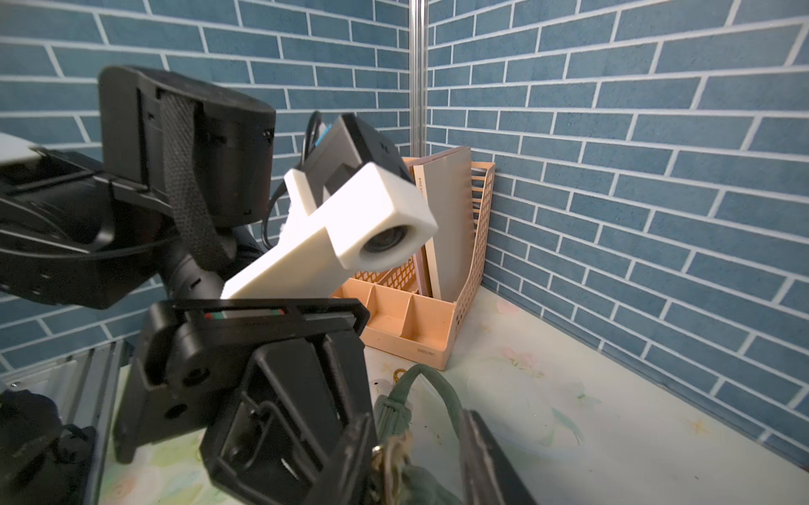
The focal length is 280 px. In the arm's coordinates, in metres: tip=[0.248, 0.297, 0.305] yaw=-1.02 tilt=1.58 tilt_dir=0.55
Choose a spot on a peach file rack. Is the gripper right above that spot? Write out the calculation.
Peach file rack: pixel (414, 323)
Where the gripper would land: below the picture
Offset right in the picture ≈ 0.010 m
Offset up in the picture ≈ 0.368 m
Picture right, in the arm's axes = (cos(yaw), sin(yaw)) = (cos(-1.02), sin(-1.02)) = (0.523, -0.852)
Picture up, in the arm's axes = (-sin(yaw), cos(yaw)) = (0.852, 0.523)
Move = offset right × picture right + offset up × picture up = 0.010 × (0.523, -0.852) + 0.368 × (0.852, 0.523) = (0.319, 0.184) m
New position = tip + move = (0.248, 0.297) + (0.319, 0.184) = (0.567, 0.481) m
Length of the move = √(0.319² + 0.184²) = 0.368 m
Lined up (within 0.02 m)? 0.368 ≥ 0.02, so no
